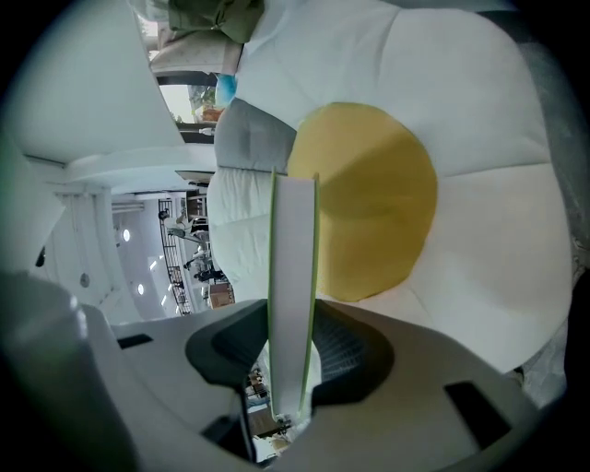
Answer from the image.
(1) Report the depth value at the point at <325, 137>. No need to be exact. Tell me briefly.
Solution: 22 cm, roughly.
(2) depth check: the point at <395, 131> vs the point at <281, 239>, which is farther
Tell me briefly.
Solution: Looks like the point at <395, 131>.
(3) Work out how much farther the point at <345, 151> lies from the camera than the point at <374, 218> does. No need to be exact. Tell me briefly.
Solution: Something like 4 cm.
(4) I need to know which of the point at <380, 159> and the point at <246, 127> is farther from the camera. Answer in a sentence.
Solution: The farther one is the point at <246, 127>.
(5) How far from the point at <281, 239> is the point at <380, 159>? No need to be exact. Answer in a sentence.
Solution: I get 15 cm.
